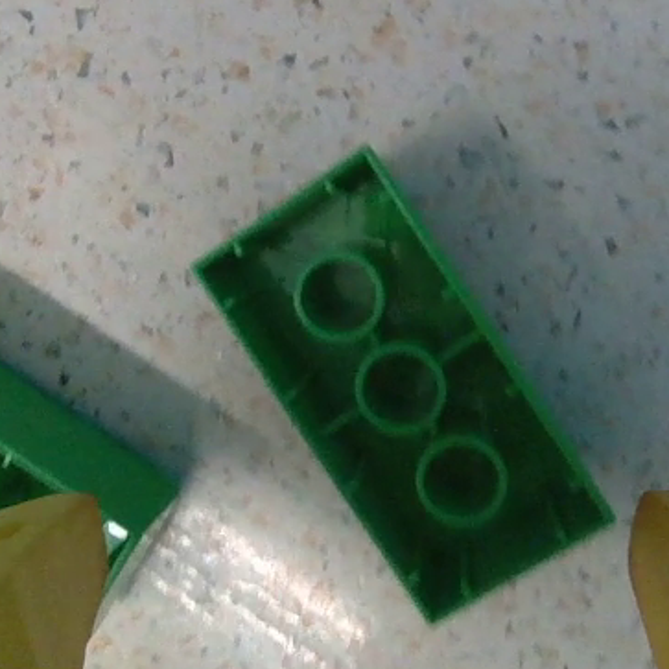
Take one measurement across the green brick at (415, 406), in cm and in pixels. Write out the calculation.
True span ≈ 6.3 cm
Opposite edges: (280, 206), (524, 568)
Apparent span = √((524 - 280)² + (568 - 206)²) = 437 px
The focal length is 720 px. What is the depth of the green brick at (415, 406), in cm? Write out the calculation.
Depth = focal length · true span / apparent span = 720 · 6.3 / 437 = 10.4 cm
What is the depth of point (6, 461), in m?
0.110
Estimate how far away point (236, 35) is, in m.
0.125
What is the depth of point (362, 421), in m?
0.115
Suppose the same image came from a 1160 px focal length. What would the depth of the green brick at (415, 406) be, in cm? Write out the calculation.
Depth = focal length · true span / apparent span = 1160 · 6.3 / 437 = 16.7 cm
